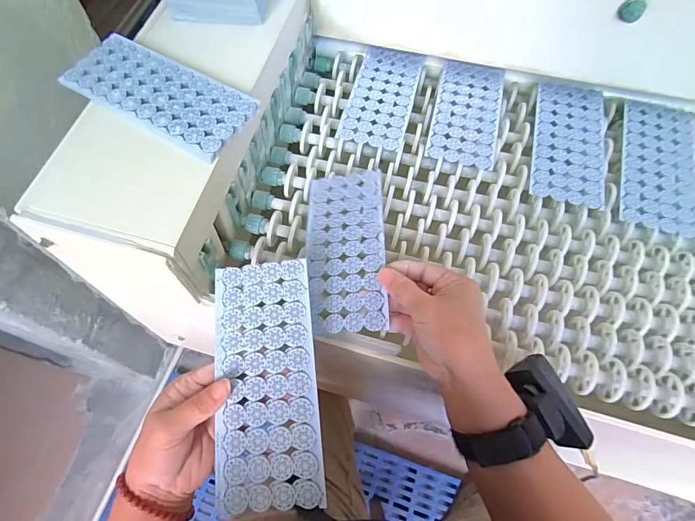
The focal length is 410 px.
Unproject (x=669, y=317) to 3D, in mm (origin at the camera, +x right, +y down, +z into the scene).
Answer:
(316, 57, 437)

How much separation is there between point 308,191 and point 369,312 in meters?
0.18

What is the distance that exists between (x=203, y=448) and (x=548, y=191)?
1.457 feet

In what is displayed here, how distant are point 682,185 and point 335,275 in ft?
1.37

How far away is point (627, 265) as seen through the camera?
1.527 feet

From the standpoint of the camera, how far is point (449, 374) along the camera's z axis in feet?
1.08

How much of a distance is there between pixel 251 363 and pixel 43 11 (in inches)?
24.52

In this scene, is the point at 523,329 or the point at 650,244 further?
the point at 650,244

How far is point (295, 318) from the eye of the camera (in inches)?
13.31

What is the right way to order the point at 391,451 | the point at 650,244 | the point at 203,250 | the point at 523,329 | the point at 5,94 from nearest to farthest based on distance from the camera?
the point at 203,250
the point at 523,329
the point at 650,244
the point at 5,94
the point at 391,451

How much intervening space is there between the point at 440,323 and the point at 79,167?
341 mm

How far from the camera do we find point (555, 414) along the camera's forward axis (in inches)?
12.83

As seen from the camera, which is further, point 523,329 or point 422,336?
point 523,329

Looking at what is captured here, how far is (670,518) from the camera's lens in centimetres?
121.0

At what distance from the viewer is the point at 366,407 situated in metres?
1.27

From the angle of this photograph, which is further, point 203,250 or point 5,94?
point 5,94

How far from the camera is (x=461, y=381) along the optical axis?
322 millimetres

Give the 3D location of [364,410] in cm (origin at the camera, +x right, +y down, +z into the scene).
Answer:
(4.7, 46.2, 126.3)

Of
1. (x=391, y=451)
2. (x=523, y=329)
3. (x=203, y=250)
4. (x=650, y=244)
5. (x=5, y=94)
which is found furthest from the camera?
(x=391, y=451)

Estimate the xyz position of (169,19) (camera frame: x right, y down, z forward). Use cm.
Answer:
(-20.3, -27.4, 44.4)

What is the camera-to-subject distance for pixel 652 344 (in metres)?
0.43

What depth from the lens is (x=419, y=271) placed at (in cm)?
37.9

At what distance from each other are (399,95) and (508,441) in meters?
0.42
